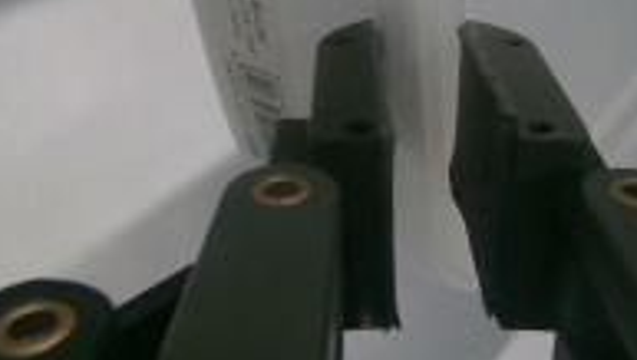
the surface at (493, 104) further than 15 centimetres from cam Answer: No
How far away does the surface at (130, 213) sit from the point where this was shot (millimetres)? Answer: 201 millimetres
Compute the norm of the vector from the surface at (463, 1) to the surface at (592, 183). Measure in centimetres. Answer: 5.1 centimetres
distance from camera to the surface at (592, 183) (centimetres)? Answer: 7.6 centimetres
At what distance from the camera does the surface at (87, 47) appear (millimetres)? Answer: 223 millimetres
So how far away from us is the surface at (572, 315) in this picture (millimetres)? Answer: 83 millimetres
